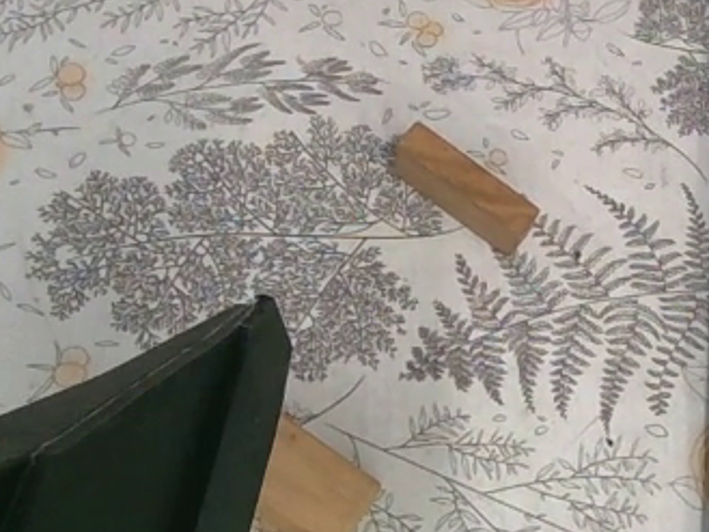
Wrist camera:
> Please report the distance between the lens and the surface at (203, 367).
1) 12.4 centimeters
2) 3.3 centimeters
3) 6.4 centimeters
1
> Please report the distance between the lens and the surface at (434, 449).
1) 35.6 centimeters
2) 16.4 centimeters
1
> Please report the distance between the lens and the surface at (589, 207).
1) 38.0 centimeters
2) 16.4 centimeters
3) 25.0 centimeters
1
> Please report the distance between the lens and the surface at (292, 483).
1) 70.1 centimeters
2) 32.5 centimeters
2
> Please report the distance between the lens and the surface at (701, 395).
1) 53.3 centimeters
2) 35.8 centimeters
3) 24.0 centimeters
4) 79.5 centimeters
2
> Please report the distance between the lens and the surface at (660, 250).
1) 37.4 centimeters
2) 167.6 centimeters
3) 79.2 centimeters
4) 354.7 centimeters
1
